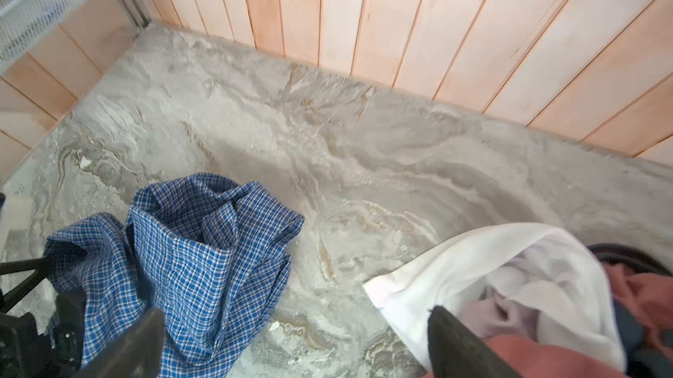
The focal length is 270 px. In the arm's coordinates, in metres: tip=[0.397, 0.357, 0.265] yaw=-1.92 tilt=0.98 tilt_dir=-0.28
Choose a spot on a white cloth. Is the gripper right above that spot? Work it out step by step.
White cloth: pixel (532, 261)
Where the gripper would land: (315, 325)
Gap right in the picture ≈ 0.224 m
Gap up in the picture ≈ 0.051 m
Picture right, in the arm's axes = (cos(yaw), sin(yaw)) = (cos(-1.92), sin(-1.92)) = (-0.342, -0.940)
Picture up, in the arm's axes = (-sin(yaw), cos(yaw)) = (0.940, -0.342)
Move = gap right × picture right + gap up × picture up = 0.224 × (-0.342, -0.940) + 0.051 × (0.940, -0.342) = (-0.029, -0.228) m
New position = tip + move = (0.397, 0.357) + (-0.029, -0.228) = (0.368, 0.129) m
Distance to move = √((-0.029)² + (-0.228)²) = 0.230 m
Lined up (within 0.02 m)? 0.230 ≥ 0.02, so no
